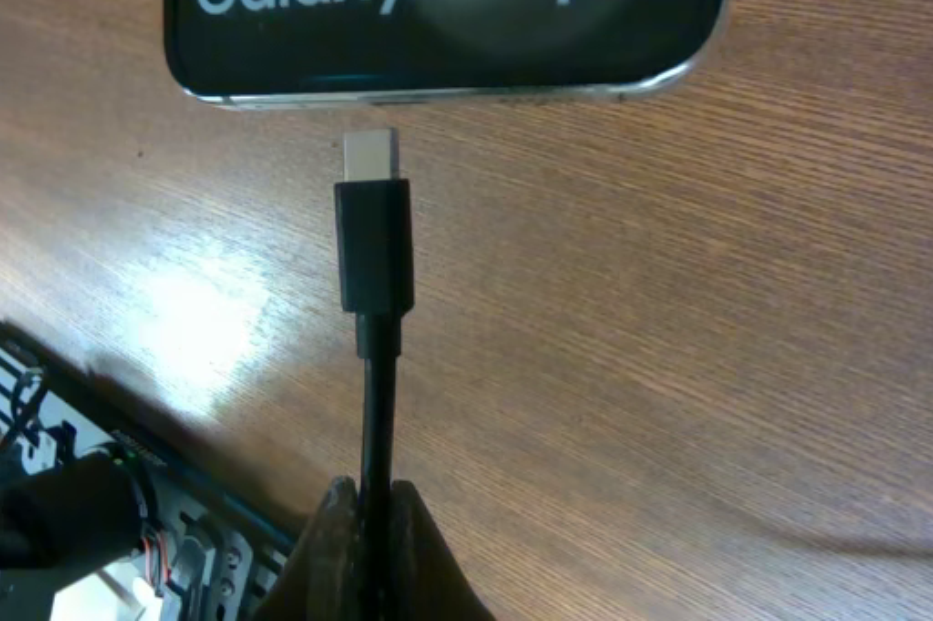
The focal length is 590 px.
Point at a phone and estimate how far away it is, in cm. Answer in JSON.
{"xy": [290, 37], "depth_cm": 7.6}
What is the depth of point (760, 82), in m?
0.201
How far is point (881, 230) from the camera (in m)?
0.188
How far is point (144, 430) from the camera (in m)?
0.371
